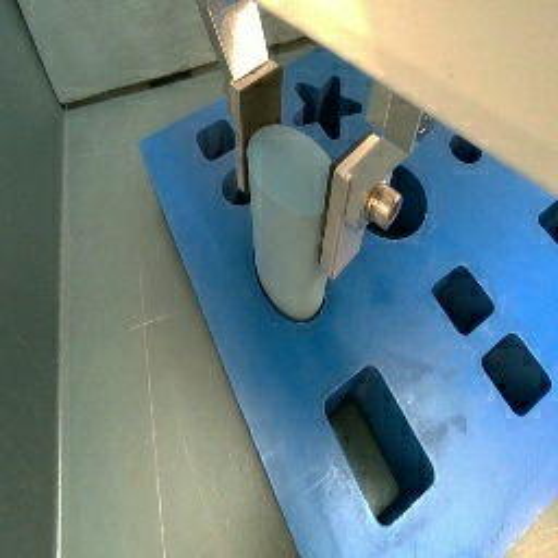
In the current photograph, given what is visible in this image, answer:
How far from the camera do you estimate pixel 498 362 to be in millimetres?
174

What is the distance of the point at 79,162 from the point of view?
0.925 ft

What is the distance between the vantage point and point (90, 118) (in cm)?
30.2

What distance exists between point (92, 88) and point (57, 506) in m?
0.255

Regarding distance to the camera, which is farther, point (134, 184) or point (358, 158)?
point (134, 184)

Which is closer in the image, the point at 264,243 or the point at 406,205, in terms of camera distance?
the point at 264,243

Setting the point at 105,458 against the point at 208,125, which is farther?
the point at 208,125

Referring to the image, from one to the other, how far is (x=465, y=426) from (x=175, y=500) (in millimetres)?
148

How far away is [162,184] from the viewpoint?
204 millimetres

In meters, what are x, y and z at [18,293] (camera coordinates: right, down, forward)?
(-0.154, 0.005, 0.205)

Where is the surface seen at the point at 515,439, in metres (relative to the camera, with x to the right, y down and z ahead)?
(0.103, 0.050, 0.144)

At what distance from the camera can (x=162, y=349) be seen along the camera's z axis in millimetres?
218

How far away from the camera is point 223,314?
17.1 cm

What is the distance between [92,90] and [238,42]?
0.242m

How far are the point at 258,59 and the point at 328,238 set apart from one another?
58mm

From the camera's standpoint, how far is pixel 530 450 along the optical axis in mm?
142

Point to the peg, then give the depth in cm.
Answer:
[284,221], 12.6 cm

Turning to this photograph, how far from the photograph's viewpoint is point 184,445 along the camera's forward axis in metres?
0.195
